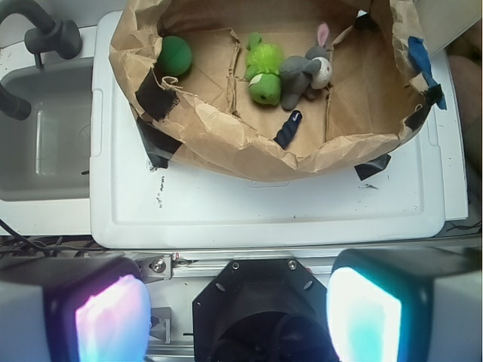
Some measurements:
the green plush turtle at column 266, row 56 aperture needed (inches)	1.3
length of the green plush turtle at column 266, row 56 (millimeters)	59
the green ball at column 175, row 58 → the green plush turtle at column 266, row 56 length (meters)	0.095
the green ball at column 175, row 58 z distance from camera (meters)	0.259
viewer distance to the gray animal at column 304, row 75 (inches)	9.5
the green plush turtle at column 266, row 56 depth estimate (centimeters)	24.6
